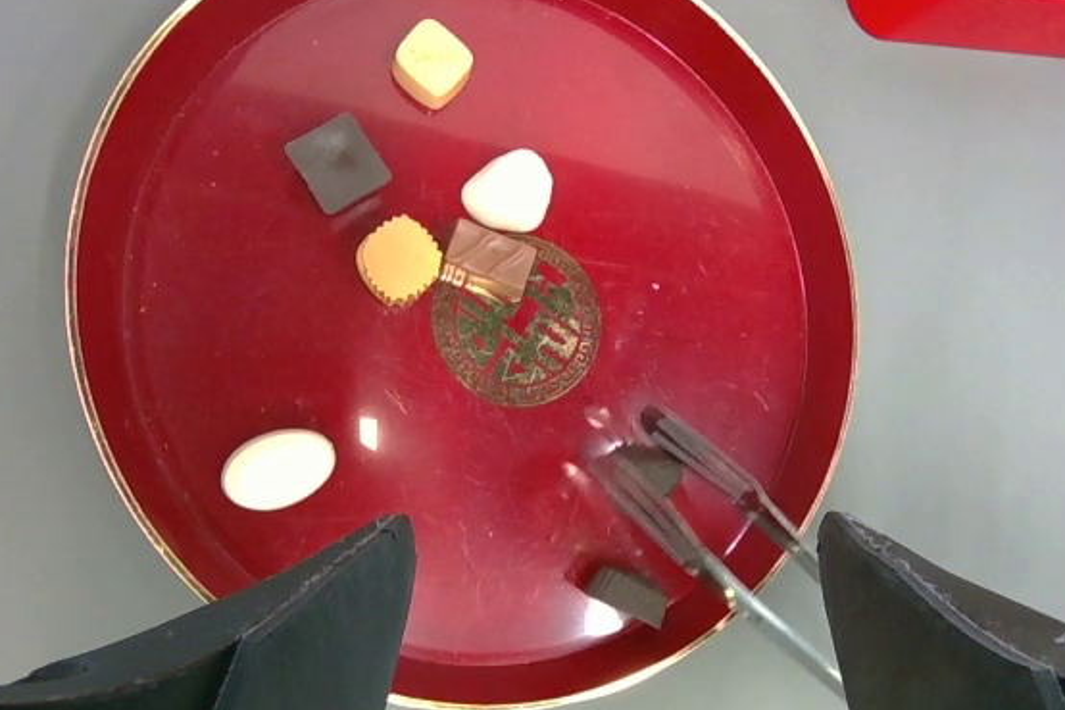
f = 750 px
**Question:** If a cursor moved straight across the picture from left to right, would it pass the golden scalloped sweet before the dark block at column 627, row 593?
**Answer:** Yes.

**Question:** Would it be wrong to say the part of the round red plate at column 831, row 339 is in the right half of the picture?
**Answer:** No.

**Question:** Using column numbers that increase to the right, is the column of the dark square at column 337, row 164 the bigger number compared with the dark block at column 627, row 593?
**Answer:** No.

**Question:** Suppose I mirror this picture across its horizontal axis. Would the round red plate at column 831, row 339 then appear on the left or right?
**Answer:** Right.

